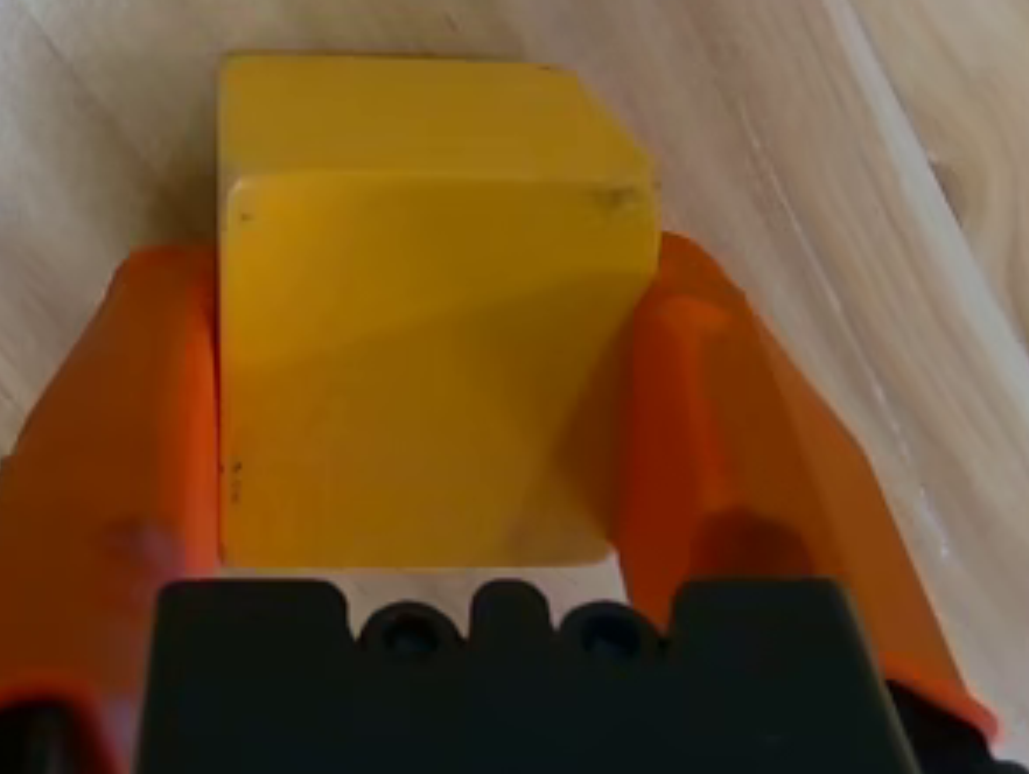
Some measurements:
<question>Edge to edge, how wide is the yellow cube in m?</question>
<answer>0.037 m.</answer>
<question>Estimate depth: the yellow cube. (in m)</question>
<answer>0.122 m.</answer>
